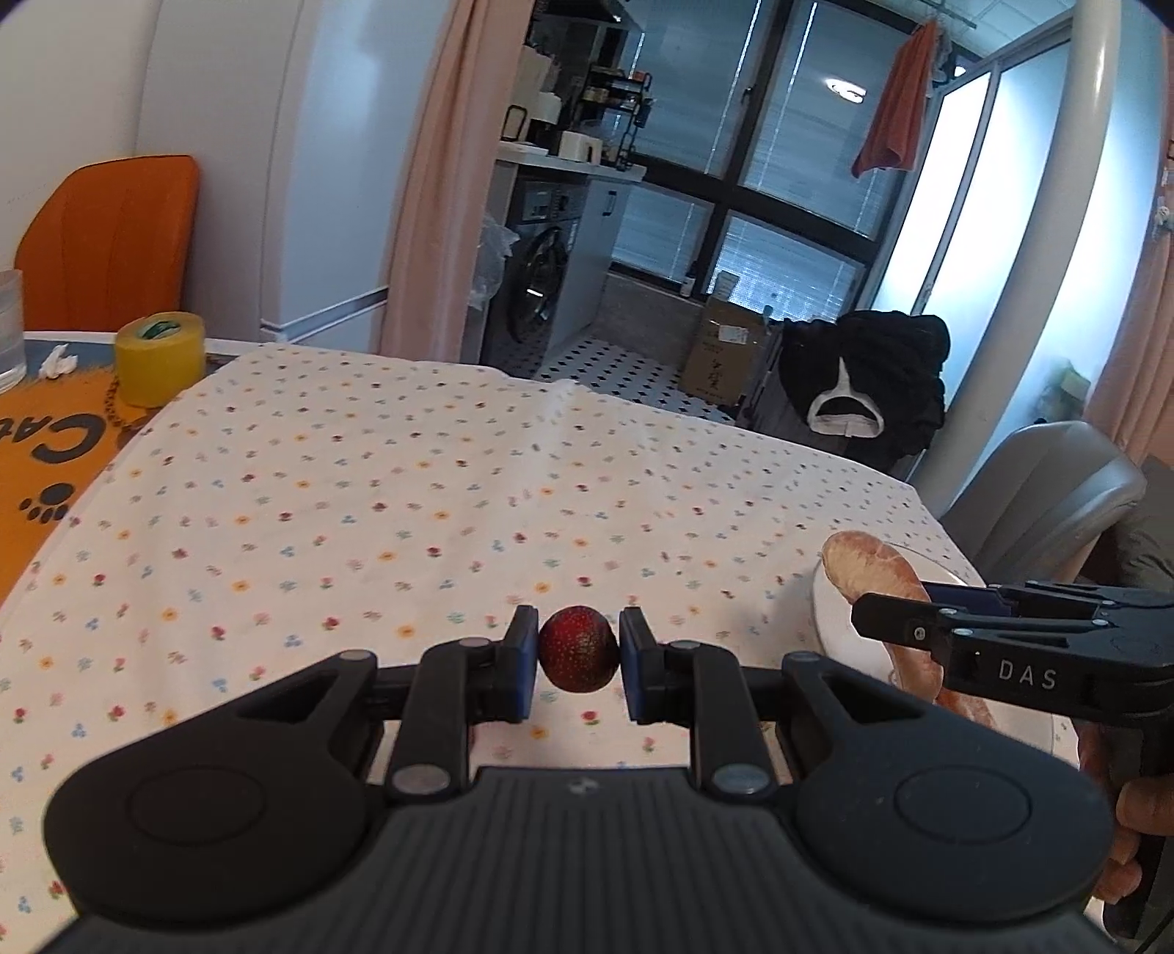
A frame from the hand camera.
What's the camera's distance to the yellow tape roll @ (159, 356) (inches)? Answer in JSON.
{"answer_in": 12.0}
